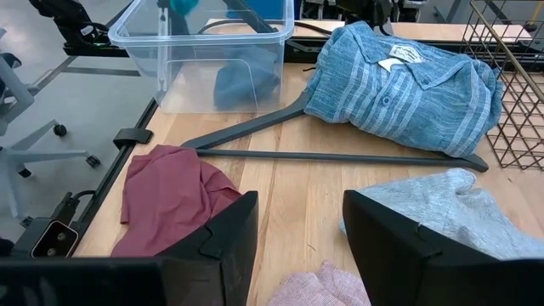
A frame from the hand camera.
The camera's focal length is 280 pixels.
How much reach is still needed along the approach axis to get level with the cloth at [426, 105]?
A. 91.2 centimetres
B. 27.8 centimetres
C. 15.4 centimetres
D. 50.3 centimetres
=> B
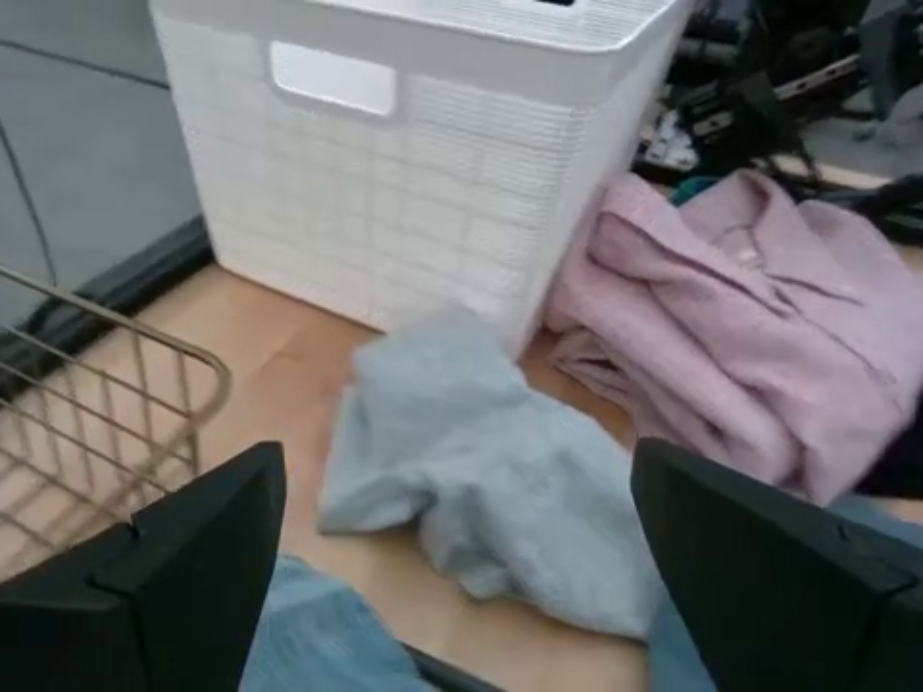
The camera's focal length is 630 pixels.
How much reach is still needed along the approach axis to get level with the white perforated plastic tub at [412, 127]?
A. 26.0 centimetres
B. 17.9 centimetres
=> A
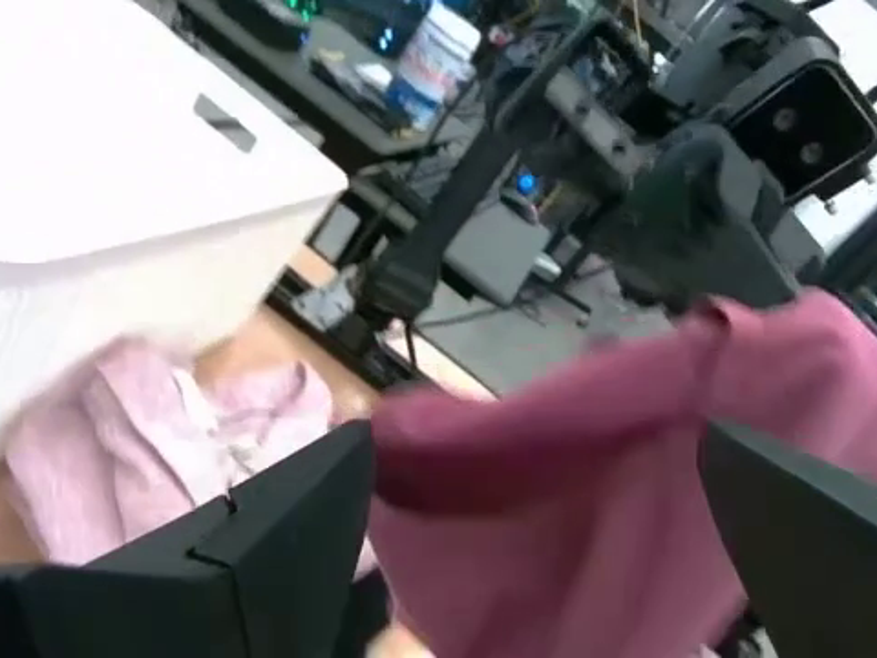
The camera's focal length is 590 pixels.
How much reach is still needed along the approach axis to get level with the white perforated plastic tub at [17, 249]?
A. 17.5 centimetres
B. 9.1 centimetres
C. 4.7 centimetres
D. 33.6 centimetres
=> A
